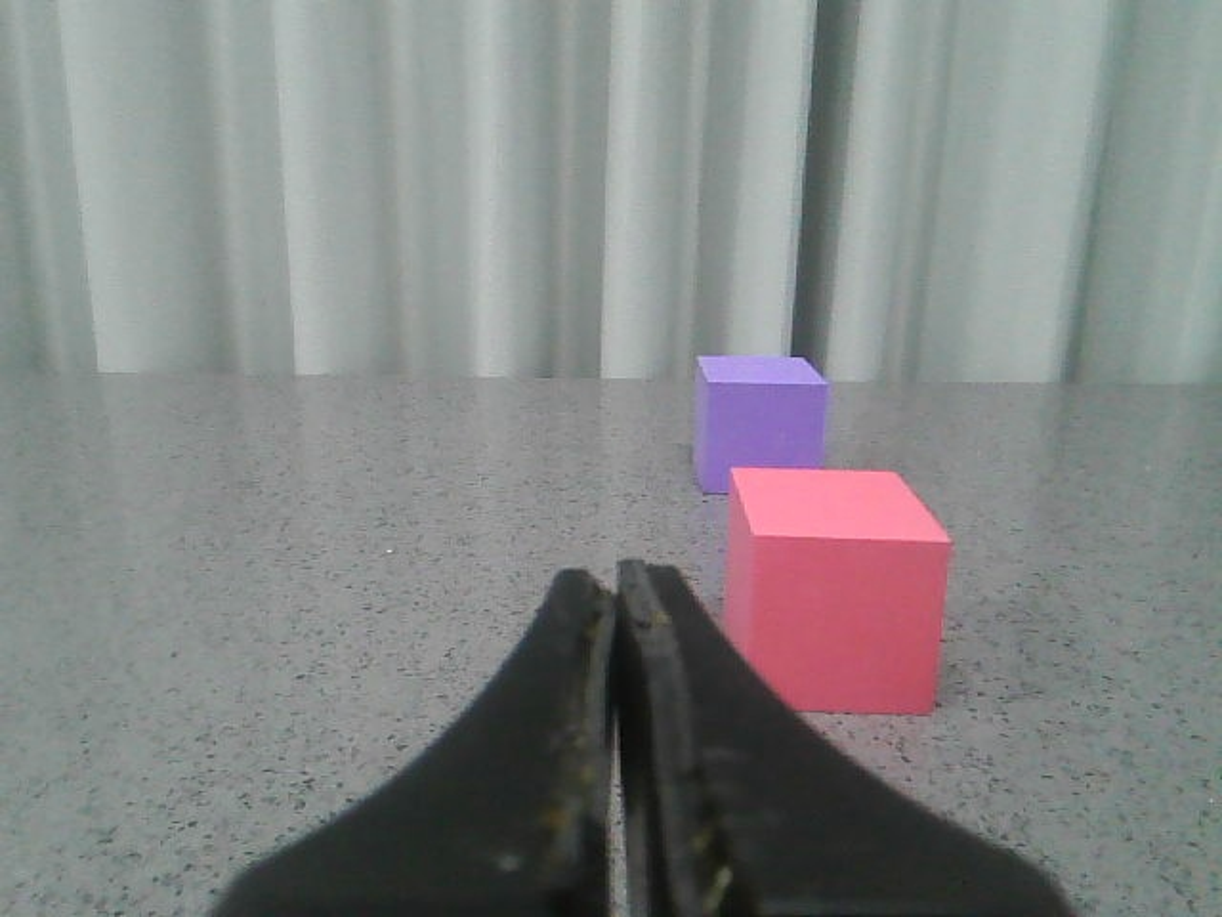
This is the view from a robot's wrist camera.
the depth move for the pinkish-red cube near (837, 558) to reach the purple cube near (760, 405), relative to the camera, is farther
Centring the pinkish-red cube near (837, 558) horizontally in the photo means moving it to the left.
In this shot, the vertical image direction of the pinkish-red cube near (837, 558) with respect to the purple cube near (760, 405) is down.
